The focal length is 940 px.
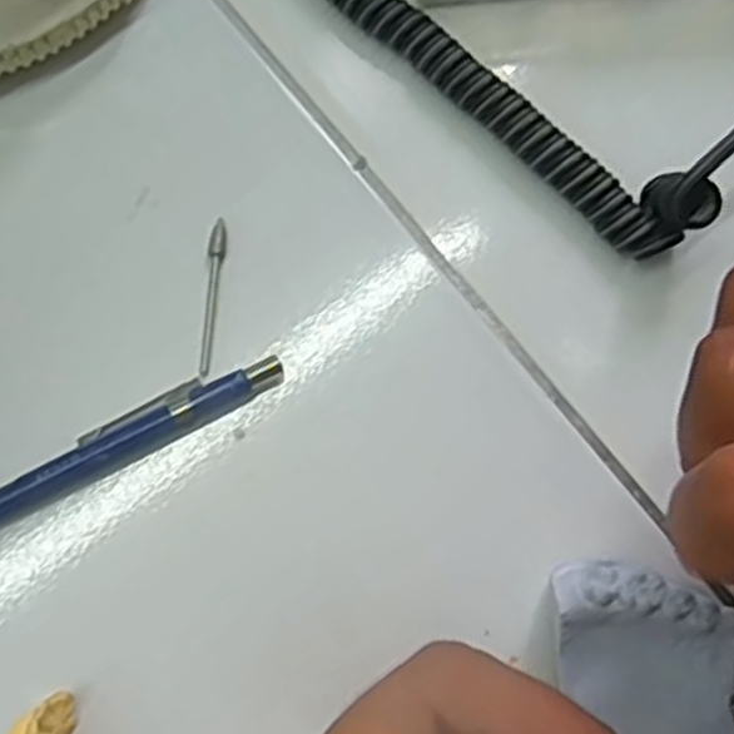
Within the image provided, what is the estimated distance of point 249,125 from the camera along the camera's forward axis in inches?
11.14

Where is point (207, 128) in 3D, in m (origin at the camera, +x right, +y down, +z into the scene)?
(-0.048, -0.071, 0.281)

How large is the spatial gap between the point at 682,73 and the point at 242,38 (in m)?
0.137

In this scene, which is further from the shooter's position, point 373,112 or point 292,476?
point 373,112

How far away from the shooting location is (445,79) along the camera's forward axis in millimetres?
282

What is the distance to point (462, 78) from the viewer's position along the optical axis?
281 mm

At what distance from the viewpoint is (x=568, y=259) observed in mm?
279

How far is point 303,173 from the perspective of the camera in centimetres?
28.2

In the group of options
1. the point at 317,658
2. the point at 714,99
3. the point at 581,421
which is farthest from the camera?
the point at 714,99

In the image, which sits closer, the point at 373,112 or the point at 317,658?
the point at 317,658

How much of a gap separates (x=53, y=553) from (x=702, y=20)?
253 millimetres

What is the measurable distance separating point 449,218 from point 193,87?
3.41 inches

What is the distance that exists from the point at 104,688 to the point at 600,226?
7.36 inches

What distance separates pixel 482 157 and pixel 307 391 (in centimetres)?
8.8

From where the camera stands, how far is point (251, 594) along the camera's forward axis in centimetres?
24.5

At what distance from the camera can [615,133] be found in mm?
295

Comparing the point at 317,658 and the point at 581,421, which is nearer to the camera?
the point at 317,658

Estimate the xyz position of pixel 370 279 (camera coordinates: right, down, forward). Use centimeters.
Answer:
(0.1, -2.5, 27.4)

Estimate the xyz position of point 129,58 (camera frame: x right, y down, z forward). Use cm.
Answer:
(-7.2, -9.3, 28.4)

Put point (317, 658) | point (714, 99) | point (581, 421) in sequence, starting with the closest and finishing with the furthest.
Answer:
point (317, 658) → point (581, 421) → point (714, 99)

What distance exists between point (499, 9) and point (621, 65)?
4.2 cm

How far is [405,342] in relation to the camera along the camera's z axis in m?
0.270

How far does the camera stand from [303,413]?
262 millimetres
